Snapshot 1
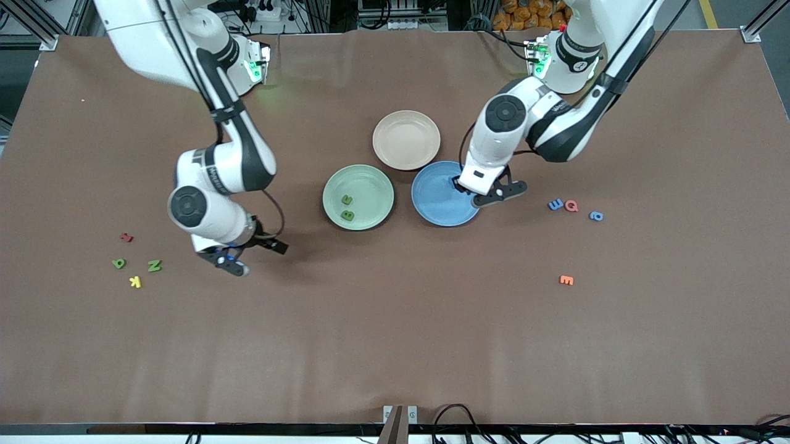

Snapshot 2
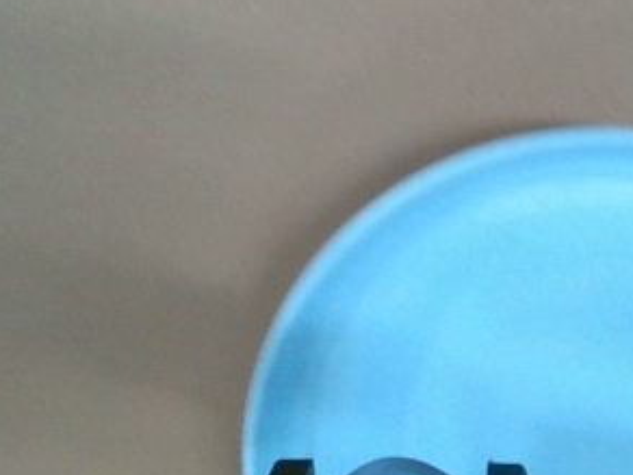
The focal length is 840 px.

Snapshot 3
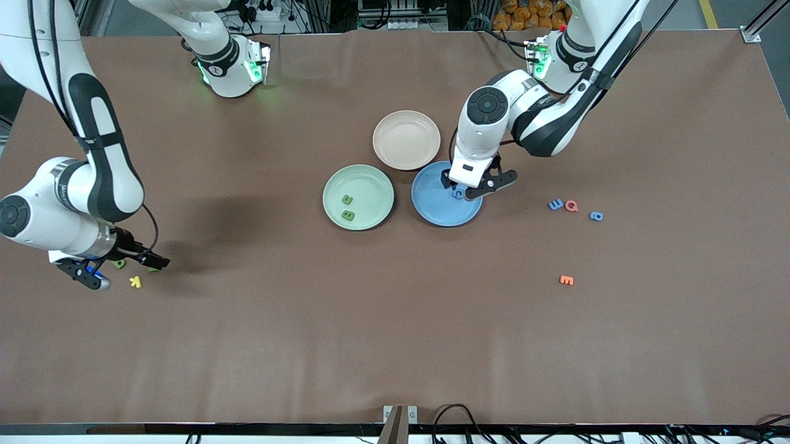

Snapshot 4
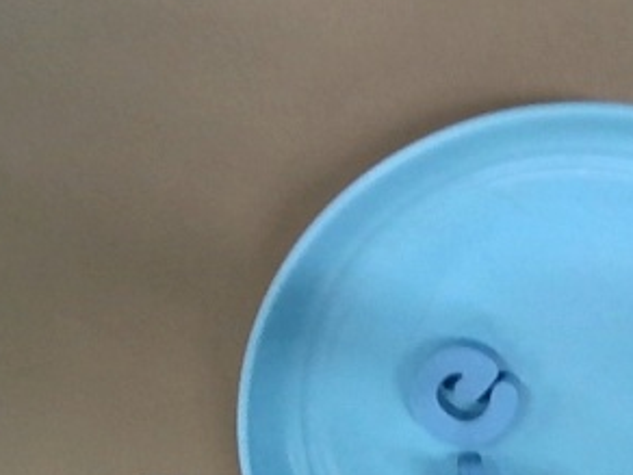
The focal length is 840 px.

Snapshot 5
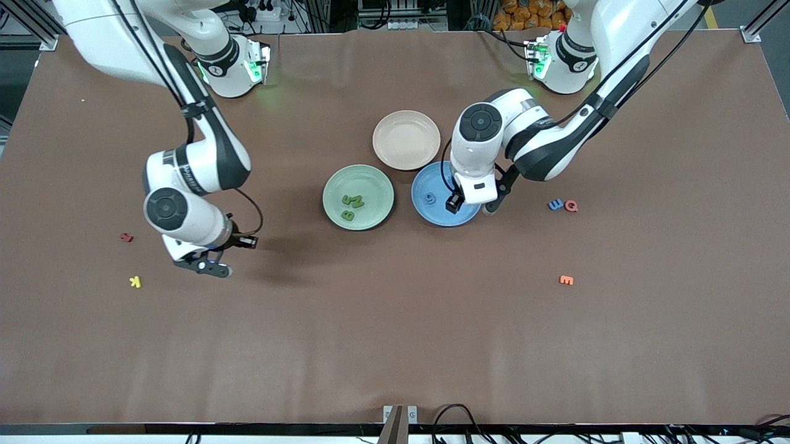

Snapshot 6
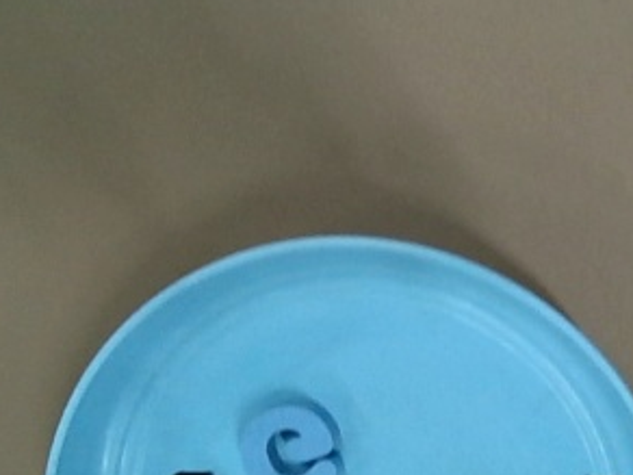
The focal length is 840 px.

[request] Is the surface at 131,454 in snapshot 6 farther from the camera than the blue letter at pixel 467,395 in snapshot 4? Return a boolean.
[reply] true
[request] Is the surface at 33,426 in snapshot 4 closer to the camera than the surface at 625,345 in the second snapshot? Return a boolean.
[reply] false
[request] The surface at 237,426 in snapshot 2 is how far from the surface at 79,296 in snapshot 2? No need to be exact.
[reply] 6cm
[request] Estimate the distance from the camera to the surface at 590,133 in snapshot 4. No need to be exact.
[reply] 22cm
